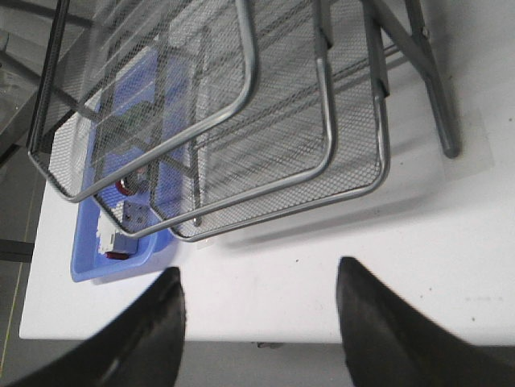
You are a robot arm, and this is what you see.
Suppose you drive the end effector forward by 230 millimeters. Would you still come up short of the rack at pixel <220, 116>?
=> Nope.
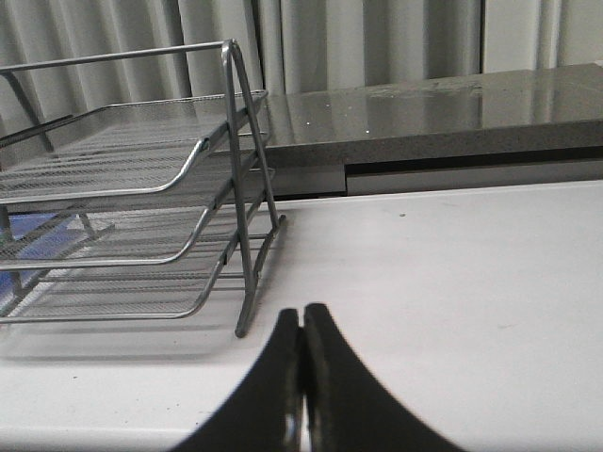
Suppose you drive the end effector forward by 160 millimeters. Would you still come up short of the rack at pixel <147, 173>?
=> Yep.
